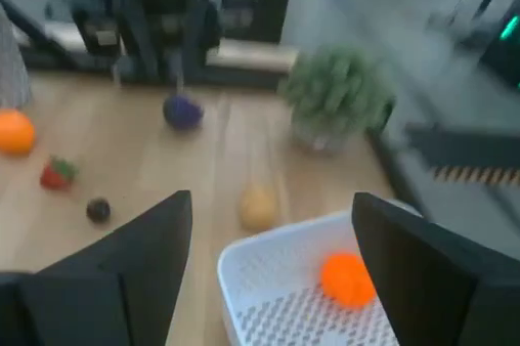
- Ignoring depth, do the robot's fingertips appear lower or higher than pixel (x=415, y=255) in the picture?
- In the picture, the robot's fingertips appear higher than pixel (x=415, y=255).
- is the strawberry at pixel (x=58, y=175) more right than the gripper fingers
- no
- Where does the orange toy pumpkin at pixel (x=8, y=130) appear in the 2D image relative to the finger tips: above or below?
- In the 2D image, the orange toy pumpkin at pixel (x=8, y=130) is above the finger tips.
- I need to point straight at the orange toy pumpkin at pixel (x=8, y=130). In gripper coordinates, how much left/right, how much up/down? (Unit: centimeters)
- Move 29.2 cm left and 5.2 cm down.
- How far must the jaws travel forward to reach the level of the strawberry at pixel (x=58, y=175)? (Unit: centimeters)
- I'd say 25.1 cm.
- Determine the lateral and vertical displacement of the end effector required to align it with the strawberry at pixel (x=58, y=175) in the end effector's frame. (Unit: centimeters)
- The gripper should go 21.8 cm left and 9.4 cm down.
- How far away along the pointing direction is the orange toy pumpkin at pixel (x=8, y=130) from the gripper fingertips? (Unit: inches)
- Close to 11.4 in.
